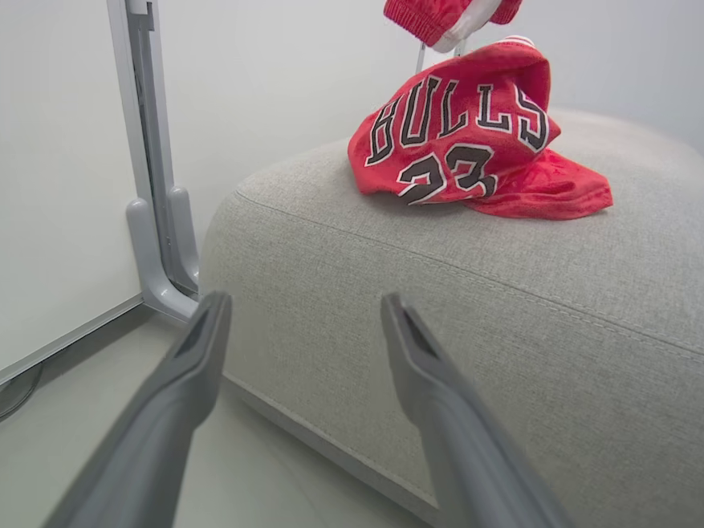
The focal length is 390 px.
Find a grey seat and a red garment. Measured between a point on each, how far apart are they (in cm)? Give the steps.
Grey seat: at (630, 319), depth ≈ 24.3 cm
Red garment: at (452, 143), depth ≈ 30.0 cm
Difference across the image ≈ 16.1 cm
Depth difference = 30.0 − 24.3 = 5.7 cm
Straight-line distance = √(difference across the image² + depth difference²) = √(16.1² + 5.7²) = 17.1 cm
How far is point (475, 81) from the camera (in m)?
0.320
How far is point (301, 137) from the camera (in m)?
0.926
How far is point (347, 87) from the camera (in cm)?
101.8
